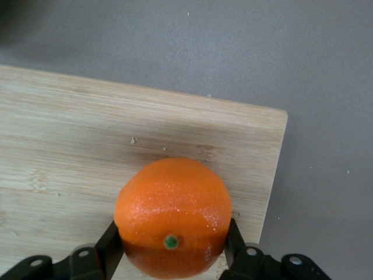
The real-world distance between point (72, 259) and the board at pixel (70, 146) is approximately 8.6 cm.
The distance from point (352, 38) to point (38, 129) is 24.5 cm.
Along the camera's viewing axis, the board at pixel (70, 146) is 16.6 cm out.
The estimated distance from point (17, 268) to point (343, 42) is 24.6 cm.
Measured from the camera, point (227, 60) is 17.1 cm away.
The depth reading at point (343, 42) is 17.2 cm.
